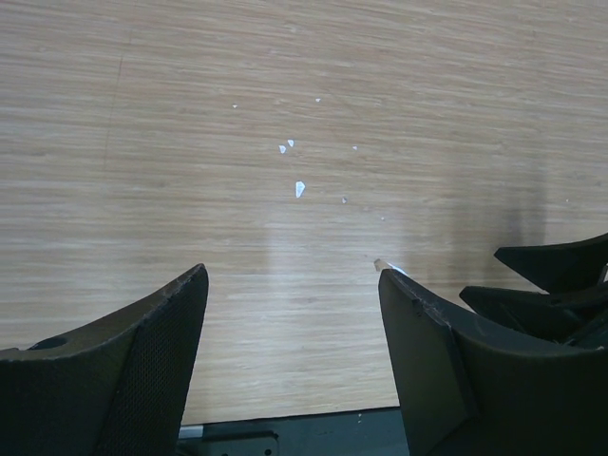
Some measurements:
- Give me the depth of the surface at (12, 237). Measure in centimeters.
= 31.1
- How far from the camera would you say the surface at (341, 366) is in centimeters?
= 37.4
- Figure out the depth difference between the surface at (594, 213) and the closer surface at (172, 122)
Measure in centimeters.
= 10.3
- Are the camera and the surface at (276, 361) more than 20 centimeters apart? (yes/no)
= yes
- Not the pixel distance, the real one: how far is the surface at (341, 366) from the surface at (172, 122) in centimeters?
= 28.5
- Depth reading at the surface at (567, 250) in centimeters?
= 35.2
- What is the distance between the camera and the surface at (458, 44) in centimeters?
= 40.2
